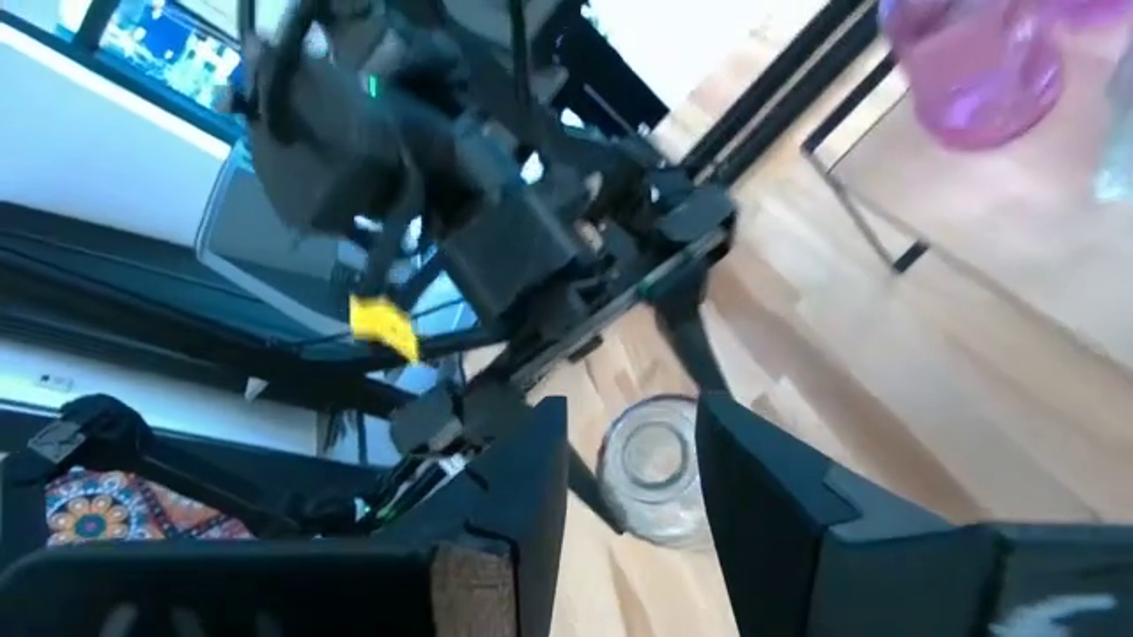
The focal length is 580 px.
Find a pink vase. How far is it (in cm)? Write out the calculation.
Location: (974, 45)
Edge pixels: (907, 75), (1061, 75)
Size in pixels = 1061 - 907 = 154 px
Real size ≈ 7.4 cm
Depth = focal length × real size / size in pixels = 580 × 7.4 / 154 = 27.9 cm
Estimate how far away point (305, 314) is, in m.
1.78
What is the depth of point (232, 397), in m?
2.85
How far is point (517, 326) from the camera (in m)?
0.25
